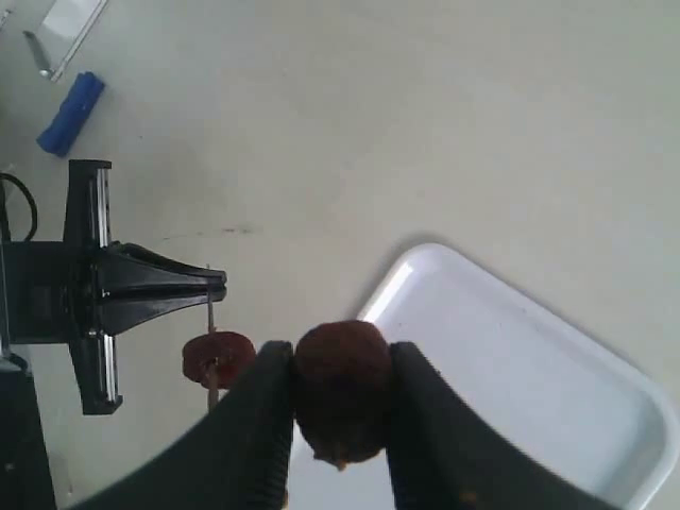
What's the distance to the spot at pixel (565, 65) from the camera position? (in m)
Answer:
About 0.370 m.
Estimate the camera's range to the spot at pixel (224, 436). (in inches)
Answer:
3.1 in, roughly.
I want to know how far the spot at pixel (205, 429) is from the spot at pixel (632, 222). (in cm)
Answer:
29.6 cm or so.
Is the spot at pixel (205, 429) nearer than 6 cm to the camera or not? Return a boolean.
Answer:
False
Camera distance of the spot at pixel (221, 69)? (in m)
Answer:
The camera is 0.656 m from the spot at pixel (221, 69).
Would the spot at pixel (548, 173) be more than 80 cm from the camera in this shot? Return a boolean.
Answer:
False
